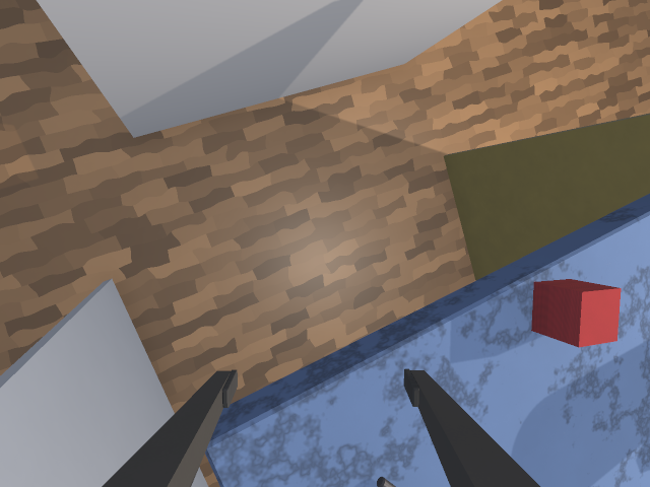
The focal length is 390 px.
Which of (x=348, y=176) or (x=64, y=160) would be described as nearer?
(x=64, y=160)

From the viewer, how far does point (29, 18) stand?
85.1 centimetres

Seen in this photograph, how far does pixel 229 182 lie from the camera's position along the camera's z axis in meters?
1.02

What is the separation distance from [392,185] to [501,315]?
96.8 centimetres

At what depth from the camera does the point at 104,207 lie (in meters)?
0.93

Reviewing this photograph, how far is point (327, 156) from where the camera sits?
111.2 centimetres

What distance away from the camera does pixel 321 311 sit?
1.15 meters

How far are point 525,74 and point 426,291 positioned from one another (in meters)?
0.82

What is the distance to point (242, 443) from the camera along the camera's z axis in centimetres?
20.3

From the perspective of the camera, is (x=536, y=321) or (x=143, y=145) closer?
(x=536, y=321)

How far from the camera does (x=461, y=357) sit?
24.7 cm

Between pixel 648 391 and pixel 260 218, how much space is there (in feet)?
2.91

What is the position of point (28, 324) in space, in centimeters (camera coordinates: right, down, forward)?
(-68.7, 18.7, 89.9)

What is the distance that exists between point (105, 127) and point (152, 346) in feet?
1.81

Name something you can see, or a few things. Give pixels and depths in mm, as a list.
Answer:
- block [576,311]: 235 mm

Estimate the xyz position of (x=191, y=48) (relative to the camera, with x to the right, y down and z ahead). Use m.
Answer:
(-0.180, -0.263, 0.520)

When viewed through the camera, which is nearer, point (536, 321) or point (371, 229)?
point (536, 321)

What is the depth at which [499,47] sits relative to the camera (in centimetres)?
128.4
